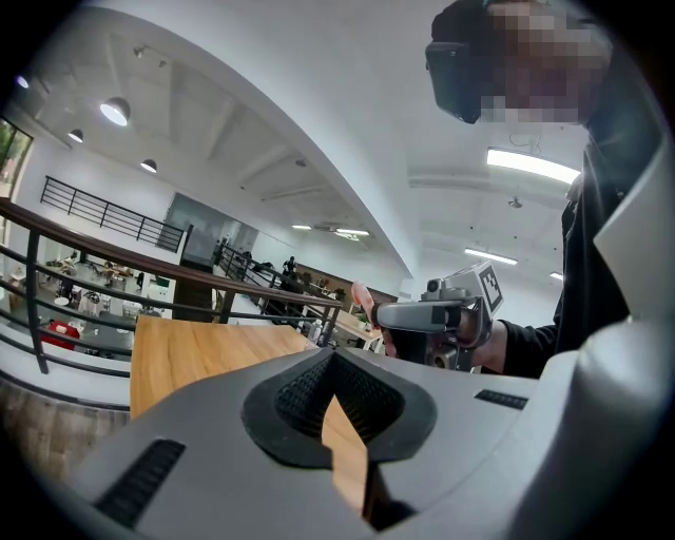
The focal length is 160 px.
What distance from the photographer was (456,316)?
142 mm

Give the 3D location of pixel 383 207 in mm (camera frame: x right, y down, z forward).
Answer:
(598, -810, 1897)

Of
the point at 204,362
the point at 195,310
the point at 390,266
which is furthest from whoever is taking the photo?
the point at 390,266

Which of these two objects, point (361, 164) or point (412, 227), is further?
point (412, 227)

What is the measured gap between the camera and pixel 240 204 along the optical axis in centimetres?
479.4

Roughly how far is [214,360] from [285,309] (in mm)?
2067

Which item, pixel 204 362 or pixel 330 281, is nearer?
pixel 204 362

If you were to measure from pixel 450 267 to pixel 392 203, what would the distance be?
2.996 meters

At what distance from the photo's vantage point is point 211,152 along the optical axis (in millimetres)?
3201

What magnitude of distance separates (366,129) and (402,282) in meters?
3.858

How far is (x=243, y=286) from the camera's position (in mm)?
925

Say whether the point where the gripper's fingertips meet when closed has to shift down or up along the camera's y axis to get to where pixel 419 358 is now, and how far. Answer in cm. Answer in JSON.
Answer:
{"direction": "down", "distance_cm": 5.2}

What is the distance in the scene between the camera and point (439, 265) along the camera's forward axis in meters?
3.987

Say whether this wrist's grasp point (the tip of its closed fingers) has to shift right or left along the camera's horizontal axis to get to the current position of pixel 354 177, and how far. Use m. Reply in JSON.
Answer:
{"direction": "right", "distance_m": 0.164}

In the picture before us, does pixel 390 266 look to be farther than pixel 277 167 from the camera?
Yes

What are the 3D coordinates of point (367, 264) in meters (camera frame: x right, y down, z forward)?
(1.017, -0.222, 5.097)

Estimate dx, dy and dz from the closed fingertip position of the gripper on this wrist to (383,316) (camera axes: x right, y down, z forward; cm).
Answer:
(3.8, -0.9, 3.9)

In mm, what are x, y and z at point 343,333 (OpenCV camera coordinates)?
(157, 1376, 3352)

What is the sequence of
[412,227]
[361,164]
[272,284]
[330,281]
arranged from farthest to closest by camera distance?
[330,281], [412,227], [272,284], [361,164]

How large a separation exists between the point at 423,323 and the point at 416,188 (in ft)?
9.854

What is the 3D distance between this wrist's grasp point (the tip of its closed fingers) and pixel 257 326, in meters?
0.996

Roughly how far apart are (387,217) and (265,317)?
1.877 meters

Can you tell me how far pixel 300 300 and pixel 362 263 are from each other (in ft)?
13.439

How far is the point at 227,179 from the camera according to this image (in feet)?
13.691

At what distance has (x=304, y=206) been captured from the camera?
4.892 m

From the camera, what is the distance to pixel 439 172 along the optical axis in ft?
6.544

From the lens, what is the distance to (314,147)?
37.47 inches
